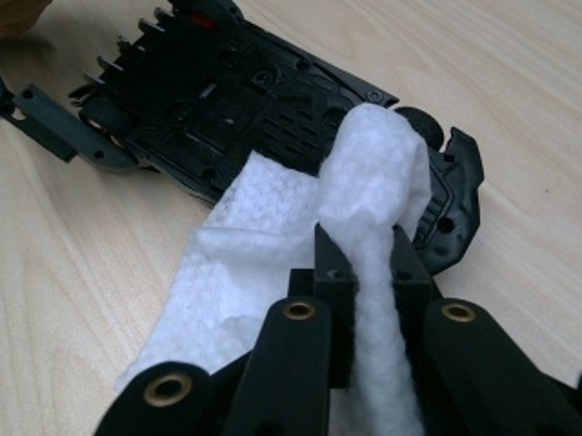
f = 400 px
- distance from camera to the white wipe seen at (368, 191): 8 centimeters
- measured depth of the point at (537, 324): 12 centimeters
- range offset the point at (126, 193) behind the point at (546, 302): 4 centimeters
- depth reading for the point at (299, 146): 12 centimeters
